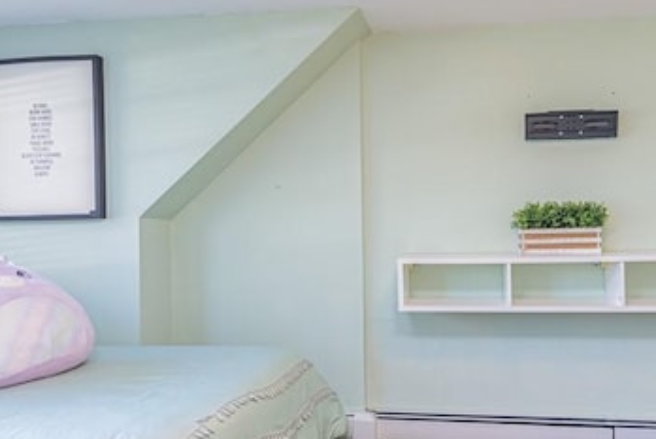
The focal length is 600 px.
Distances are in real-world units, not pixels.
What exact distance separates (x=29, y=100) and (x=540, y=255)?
257cm

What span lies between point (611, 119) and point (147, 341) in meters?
2.50

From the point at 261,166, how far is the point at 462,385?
154cm

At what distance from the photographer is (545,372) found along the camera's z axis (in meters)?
2.91

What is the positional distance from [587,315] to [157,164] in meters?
2.22

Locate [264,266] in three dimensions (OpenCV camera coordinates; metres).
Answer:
(-0.33, 0.25, 3.16)

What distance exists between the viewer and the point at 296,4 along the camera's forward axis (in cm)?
274

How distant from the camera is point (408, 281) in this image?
303 cm

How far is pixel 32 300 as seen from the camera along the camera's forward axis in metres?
2.12

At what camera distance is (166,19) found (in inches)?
116

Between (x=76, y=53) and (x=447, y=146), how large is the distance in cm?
188

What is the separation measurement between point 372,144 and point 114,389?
179 centimetres

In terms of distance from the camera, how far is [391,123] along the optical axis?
3113 mm

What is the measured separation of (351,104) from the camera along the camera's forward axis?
309 cm

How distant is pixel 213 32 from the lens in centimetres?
289

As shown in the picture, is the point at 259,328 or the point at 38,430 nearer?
the point at 38,430

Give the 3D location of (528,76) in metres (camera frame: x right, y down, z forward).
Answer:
(1.01, -0.71, 2.99)

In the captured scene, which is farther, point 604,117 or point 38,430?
point 604,117

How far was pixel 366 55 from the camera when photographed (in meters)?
3.13

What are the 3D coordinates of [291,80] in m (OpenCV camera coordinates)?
(-0.17, -0.66, 2.88)
